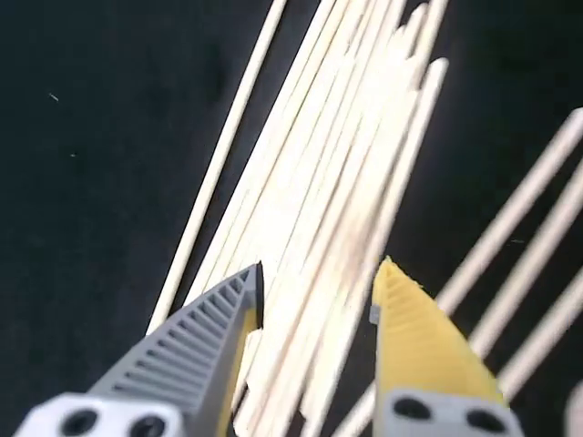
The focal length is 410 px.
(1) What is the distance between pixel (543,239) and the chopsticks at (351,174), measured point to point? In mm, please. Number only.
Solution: 82
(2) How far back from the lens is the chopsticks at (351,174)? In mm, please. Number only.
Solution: 177
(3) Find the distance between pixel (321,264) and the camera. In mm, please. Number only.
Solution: 175
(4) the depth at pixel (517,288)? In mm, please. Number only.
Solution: 170
